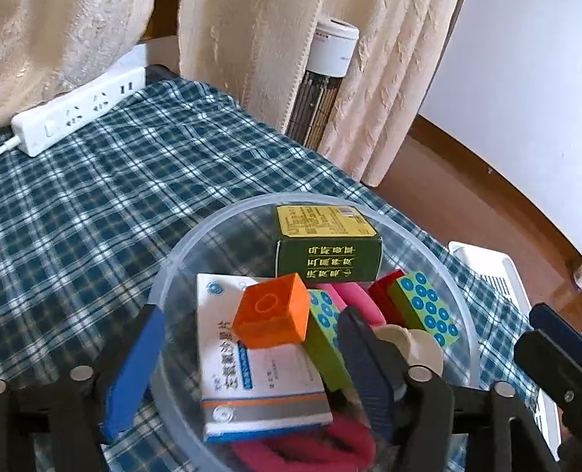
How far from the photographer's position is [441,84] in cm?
207.7

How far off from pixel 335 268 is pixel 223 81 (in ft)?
1.434

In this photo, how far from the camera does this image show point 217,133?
336mm

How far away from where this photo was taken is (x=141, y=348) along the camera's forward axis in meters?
0.082

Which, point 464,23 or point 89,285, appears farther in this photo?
point 464,23

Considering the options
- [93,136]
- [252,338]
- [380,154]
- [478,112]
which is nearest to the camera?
[252,338]

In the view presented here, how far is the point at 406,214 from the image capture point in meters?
1.606

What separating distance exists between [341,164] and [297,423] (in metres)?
1.262

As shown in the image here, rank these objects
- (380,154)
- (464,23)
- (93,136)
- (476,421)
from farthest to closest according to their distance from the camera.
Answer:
(464,23) > (380,154) > (93,136) > (476,421)

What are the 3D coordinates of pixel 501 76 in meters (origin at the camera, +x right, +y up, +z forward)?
(1.598, 1.125, 1.727)

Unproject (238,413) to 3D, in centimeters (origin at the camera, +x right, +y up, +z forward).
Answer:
(-2.2, -8.3, 12.9)

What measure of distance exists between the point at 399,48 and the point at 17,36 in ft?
3.612

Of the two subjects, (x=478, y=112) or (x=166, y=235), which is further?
(x=478, y=112)

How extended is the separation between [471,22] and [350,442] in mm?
2599

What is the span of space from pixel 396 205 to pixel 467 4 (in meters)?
1.682

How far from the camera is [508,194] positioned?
2.118 m

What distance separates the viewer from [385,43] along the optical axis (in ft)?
2.801

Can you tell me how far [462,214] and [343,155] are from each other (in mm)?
1051

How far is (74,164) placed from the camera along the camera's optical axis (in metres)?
0.254

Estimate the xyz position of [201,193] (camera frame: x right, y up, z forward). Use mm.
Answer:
(-79, 37, 270)

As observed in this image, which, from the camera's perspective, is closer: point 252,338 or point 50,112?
point 252,338

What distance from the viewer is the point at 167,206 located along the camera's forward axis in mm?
251

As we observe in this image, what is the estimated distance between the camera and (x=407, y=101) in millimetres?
1221
